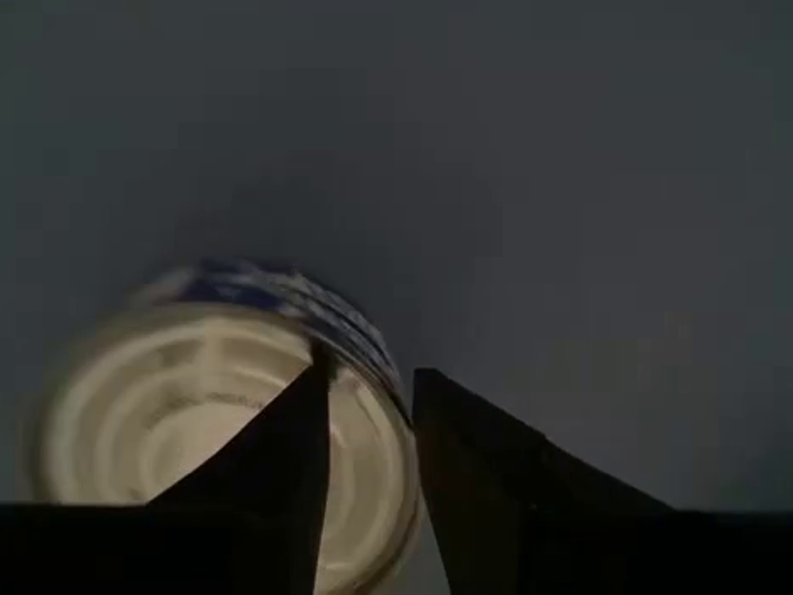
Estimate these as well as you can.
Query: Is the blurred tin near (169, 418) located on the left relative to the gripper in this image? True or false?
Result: True
